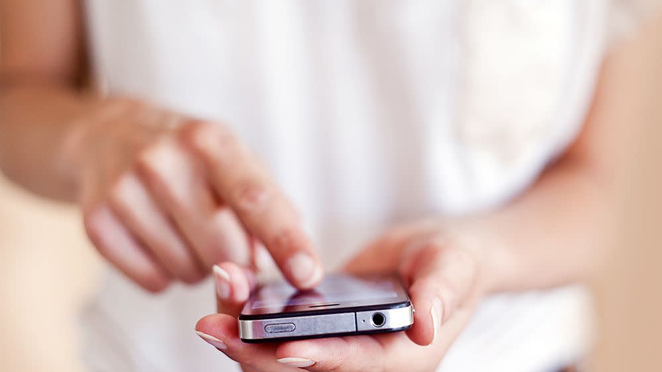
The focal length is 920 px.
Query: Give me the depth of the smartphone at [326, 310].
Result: about 309 mm
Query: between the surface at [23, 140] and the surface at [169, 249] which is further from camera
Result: the surface at [23, 140]
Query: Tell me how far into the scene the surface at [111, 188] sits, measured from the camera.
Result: about 378 mm
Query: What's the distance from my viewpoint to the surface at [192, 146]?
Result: about 381 mm
